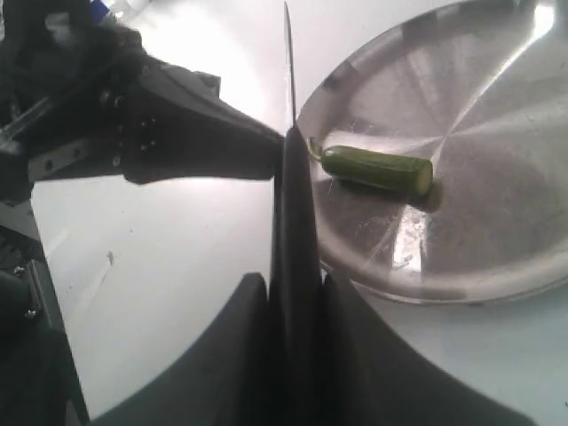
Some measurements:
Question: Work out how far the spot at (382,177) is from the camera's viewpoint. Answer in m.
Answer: Somewhere near 0.305 meters.

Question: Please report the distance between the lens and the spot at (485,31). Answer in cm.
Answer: That's 35.4 centimeters.

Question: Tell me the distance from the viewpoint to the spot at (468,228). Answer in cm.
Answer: Depth: 27.5 centimeters.

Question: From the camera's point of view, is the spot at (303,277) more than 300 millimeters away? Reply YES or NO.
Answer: NO

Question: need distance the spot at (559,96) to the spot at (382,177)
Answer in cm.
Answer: 12.9 centimeters

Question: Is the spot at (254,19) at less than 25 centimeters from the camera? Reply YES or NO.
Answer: NO

